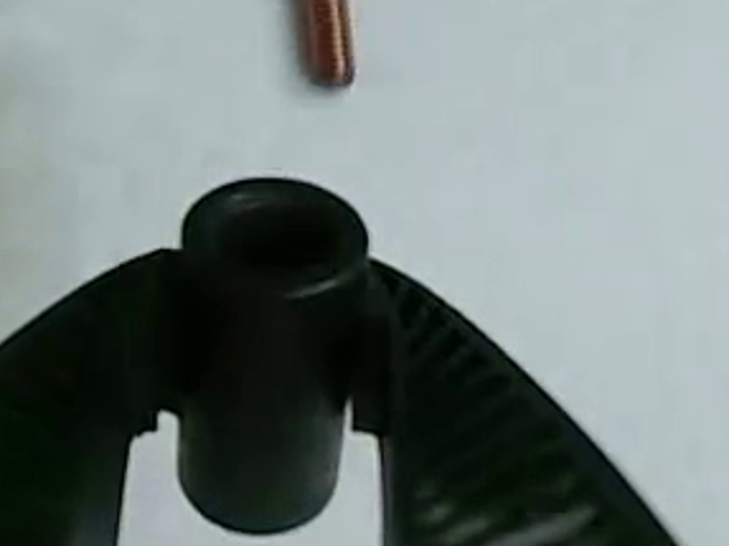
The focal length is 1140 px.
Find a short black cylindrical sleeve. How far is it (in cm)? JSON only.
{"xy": [273, 392], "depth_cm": 12.6}
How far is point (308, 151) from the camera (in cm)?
23.8
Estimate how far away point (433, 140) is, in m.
0.24
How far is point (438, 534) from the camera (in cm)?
9.0
